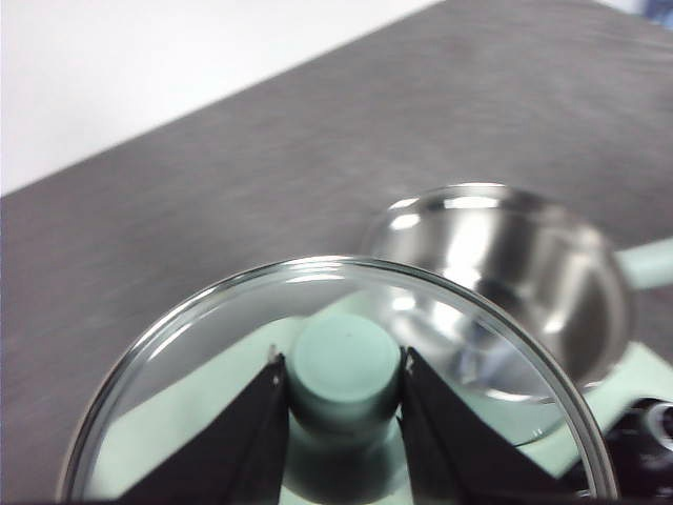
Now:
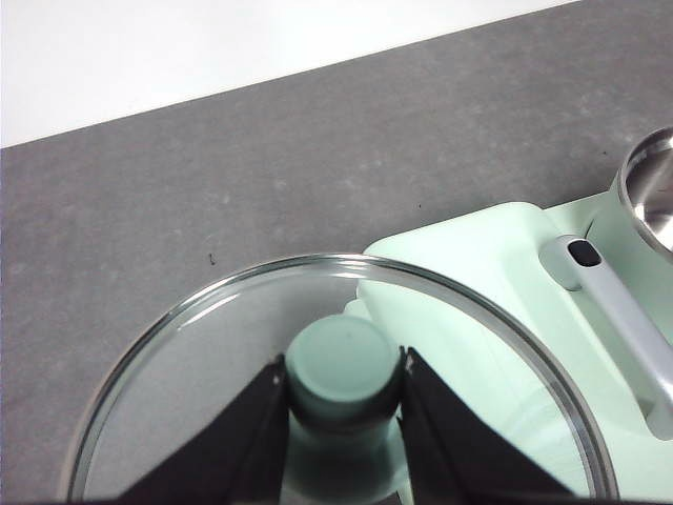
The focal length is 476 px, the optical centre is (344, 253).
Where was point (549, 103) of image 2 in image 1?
[316, 170]
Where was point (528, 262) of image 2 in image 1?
hidden
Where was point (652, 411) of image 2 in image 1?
out of view
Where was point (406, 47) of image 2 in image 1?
[154, 133]
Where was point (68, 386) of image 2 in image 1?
out of view
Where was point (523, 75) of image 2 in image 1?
[285, 143]
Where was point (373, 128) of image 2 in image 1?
[123, 239]
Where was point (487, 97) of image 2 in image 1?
[251, 175]
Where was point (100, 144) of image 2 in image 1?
out of view
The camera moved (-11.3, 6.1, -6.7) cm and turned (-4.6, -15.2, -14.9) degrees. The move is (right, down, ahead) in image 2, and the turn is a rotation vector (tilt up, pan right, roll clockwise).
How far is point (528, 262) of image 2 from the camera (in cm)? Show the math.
Same point in image 1: hidden, so can't triangulate
Estimated depth ~ 37.1 cm
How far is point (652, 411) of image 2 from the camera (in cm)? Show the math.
Same point in image 1: out of view, so can't triangulate
Estimated depth ~ 29.1 cm
